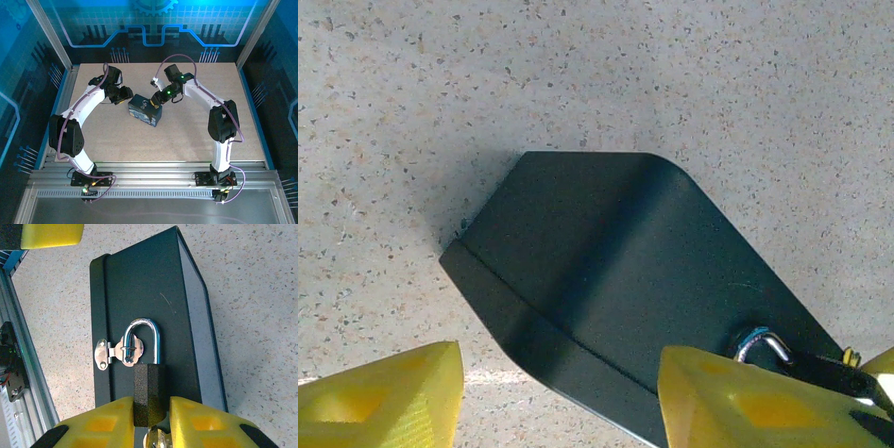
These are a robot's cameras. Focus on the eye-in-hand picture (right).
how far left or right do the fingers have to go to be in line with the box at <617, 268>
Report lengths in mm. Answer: Right by 17mm.
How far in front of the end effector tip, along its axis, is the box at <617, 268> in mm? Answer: ~37mm.
